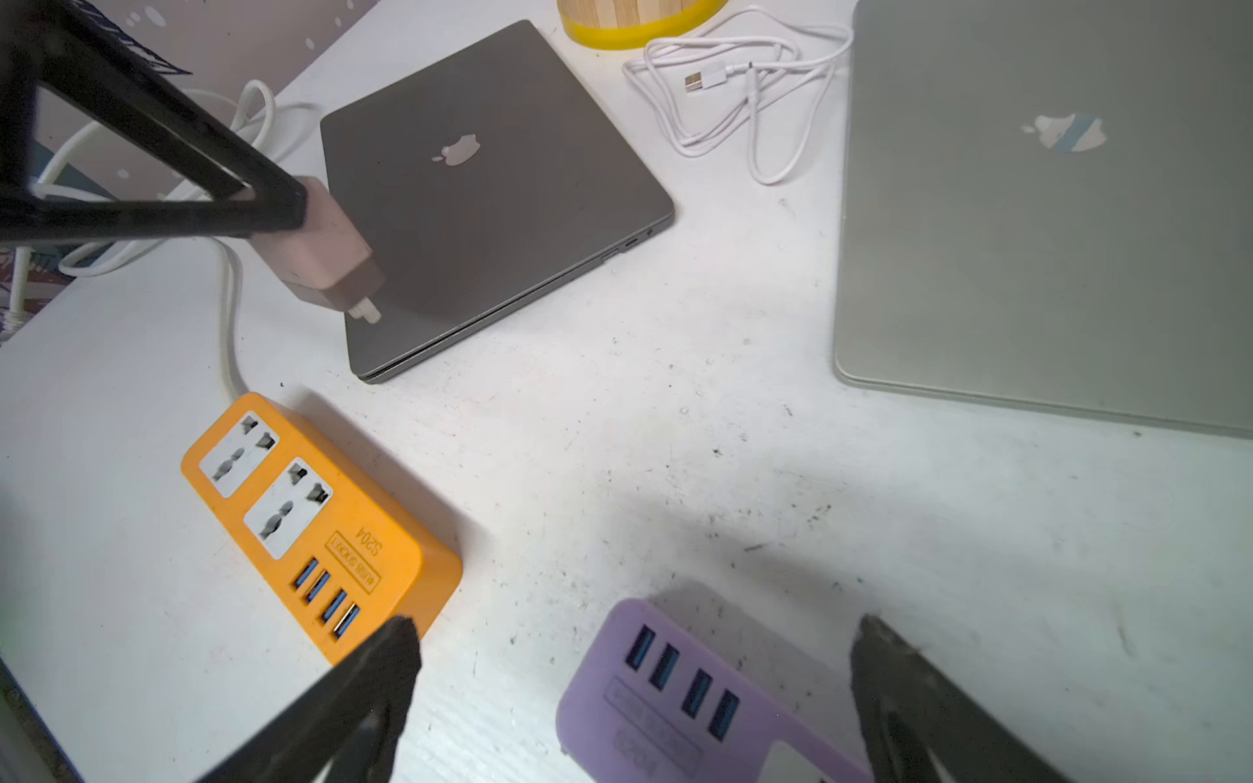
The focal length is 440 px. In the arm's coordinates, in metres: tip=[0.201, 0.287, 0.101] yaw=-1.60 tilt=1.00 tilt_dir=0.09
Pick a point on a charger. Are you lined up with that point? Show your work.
Charger: at (350, 561)
Going straight down, the gripper lands at: (662, 649)
Error right in the picture ≈ -0.129 m
Error up in the picture ≈ 0.029 m
Picture right, in the arm's axes = (cos(yaw), sin(yaw)) = (cos(-1.60), sin(-1.60)) = (-0.029, -1.000)
Picture up, in the arm's axes = (-sin(yaw), cos(yaw)) = (1.000, -0.029)
Move = error right · picture right + error up · picture up = -0.129 · (-0.029, -1.000) + 0.029 · (1.000, -0.029) = (0.033, 0.128) m
Goal = tip + move = (0.201, 0.287) + (0.033, 0.128) = (0.234, 0.415) m
Distance to move = √(0.033² + 0.128²) = 0.132 m
Lined up (within 0.02 m)? 0.132 ≥ 0.02, so no
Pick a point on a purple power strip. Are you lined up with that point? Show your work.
Purple power strip: at (663, 716)
Going straight down, the gripper lands at: (662, 649)
Error right in the picture ≈ -0.001 m
Error up in the picture ≈ -0.017 m
Picture right, in the arm's axes = (cos(yaw), sin(yaw)) = (cos(-1.60), sin(-1.60)) = (-0.029, -1.000)
Picture up, in the arm's axes = (-sin(yaw), cos(yaw)) = (1.000, -0.029)
Move = error right · picture right + error up · picture up = -0.001 · (-0.029, -1.000) + (-0.017) · (1.000, -0.029) = (-0.017, 0.001) m
Goal = tip + move = (0.201, 0.287) + (-0.017, 0.001) = (0.184, 0.288) m
Distance to move = √((-0.017)² + 0.001²) = 0.017 m
Lined up (within 0.02 m)? 0.017 < 0.02, so yes
